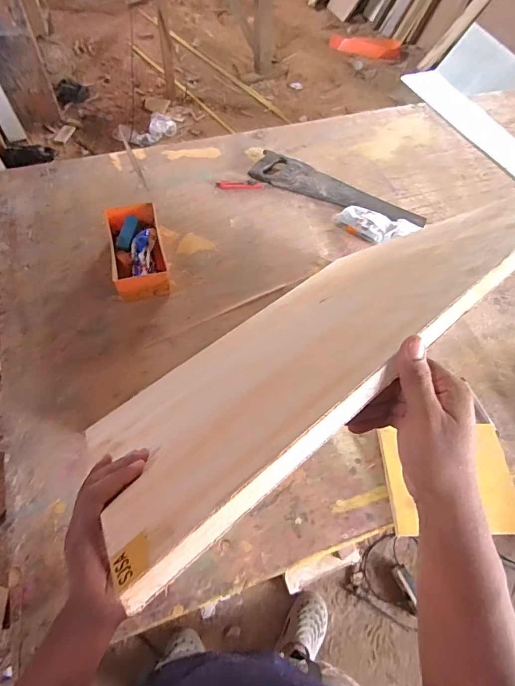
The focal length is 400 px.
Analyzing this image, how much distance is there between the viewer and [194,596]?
647 millimetres

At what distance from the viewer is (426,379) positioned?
313 mm

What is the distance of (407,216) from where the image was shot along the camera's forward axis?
3.783ft

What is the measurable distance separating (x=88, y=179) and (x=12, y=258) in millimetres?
341

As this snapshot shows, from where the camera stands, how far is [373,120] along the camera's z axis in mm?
1444

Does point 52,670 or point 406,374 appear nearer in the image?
point 406,374

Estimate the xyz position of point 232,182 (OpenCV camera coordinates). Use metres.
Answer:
(-0.075, -0.481, 1.193)

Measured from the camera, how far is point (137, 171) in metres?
1.196

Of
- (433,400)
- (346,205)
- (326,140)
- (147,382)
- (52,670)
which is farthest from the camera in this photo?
(326,140)

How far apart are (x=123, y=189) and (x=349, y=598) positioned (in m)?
1.532

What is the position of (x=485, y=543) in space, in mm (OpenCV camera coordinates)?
(172, 151, 300)

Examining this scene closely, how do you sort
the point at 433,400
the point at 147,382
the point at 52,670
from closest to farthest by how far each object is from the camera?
the point at 433,400 → the point at 52,670 → the point at 147,382

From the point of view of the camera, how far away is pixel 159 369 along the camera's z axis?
2.776 ft

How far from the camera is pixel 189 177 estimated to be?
119.9 centimetres

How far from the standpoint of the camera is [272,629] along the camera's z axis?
1302mm

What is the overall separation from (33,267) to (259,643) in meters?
1.319

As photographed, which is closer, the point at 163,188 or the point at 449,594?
the point at 449,594

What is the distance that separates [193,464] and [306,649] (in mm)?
1259

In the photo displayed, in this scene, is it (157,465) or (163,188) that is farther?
(163,188)

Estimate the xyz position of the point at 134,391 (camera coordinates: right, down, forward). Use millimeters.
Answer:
(-254, 99, 819)

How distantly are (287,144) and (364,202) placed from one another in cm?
36.6

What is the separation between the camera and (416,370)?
0.316 metres

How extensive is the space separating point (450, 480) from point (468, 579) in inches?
3.05
